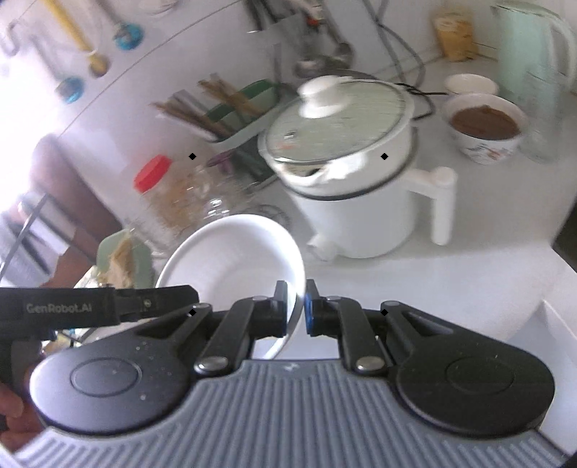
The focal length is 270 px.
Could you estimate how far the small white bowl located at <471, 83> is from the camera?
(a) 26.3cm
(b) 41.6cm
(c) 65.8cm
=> (b)
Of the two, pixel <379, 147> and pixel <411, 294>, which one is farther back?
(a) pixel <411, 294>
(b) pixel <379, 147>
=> (a)
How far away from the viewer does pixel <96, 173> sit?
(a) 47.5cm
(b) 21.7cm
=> (a)
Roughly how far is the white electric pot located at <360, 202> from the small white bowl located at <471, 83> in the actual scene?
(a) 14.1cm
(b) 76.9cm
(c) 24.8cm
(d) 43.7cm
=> (d)
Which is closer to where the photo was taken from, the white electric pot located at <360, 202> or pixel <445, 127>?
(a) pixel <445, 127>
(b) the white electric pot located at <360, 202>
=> (b)
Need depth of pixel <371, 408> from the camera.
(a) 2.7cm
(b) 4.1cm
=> (b)
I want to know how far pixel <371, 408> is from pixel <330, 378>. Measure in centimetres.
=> 1.1cm
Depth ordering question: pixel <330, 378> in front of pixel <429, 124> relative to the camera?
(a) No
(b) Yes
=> (b)
